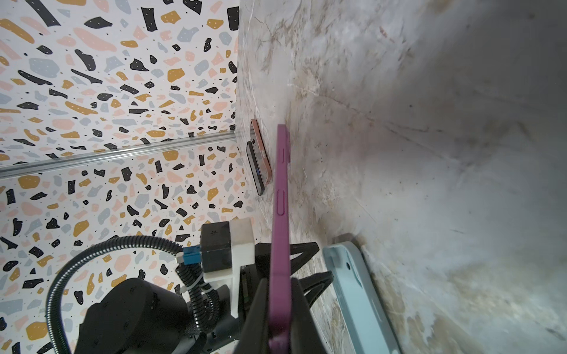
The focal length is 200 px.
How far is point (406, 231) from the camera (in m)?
0.139
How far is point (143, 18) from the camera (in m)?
0.451
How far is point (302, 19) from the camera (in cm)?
21.2
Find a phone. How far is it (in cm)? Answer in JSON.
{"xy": [255, 167], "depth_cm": 56.9}
